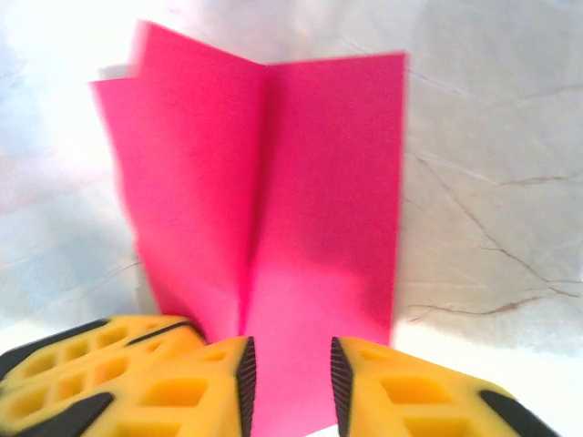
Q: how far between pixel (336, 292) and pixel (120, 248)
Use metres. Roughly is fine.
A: Just about 0.09m.
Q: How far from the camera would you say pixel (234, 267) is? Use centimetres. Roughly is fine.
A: I'd estimate 11cm.
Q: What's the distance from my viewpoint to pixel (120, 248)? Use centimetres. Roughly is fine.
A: It's 15cm away.
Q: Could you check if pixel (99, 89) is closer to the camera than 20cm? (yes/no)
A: Yes.
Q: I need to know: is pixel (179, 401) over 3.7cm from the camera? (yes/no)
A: Yes.
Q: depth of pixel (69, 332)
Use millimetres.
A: Estimated at 139mm.
